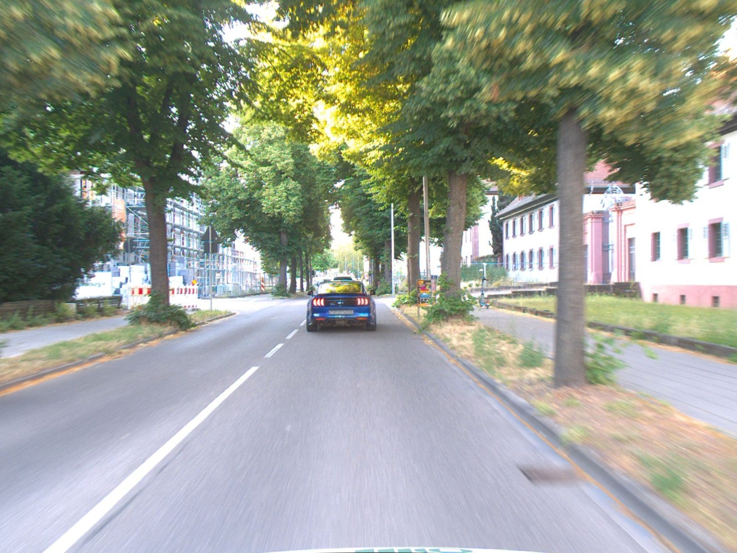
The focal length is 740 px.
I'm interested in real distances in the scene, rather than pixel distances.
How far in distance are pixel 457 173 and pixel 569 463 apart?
13.6m

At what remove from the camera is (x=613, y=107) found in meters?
8.10

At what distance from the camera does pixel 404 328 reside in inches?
864

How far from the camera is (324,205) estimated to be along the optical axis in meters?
67.9

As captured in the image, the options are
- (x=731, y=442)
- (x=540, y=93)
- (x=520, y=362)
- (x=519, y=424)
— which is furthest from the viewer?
(x=520, y=362)

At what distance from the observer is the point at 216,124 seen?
22.1 meters

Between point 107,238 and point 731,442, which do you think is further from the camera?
point 107,238

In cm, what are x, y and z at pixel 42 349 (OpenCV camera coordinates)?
(-719, 153, 1646)

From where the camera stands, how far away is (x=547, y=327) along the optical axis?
65.4ft

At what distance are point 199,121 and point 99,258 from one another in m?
9.68

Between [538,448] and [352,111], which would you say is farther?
[352,111]

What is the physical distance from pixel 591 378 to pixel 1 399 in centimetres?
798

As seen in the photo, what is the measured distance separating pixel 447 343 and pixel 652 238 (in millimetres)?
24785

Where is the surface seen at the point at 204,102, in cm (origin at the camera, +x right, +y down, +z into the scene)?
(-500, -508, 2272)

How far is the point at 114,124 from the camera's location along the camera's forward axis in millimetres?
20334

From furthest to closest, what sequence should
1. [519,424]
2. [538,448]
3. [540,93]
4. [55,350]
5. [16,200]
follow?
[16,200] > [55,350] > [540,93] > [519,424] > [538,448]

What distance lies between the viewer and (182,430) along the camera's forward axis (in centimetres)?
770

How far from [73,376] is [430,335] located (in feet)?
28.3

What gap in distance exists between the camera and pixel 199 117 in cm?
2289

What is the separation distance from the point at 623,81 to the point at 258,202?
1995 inches

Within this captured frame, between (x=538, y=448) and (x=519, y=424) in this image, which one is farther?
(x=519, y=424)

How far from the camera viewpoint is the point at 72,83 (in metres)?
9.14

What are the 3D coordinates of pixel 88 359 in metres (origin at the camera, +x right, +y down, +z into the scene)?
(-5.37, 1.52, 14.33)
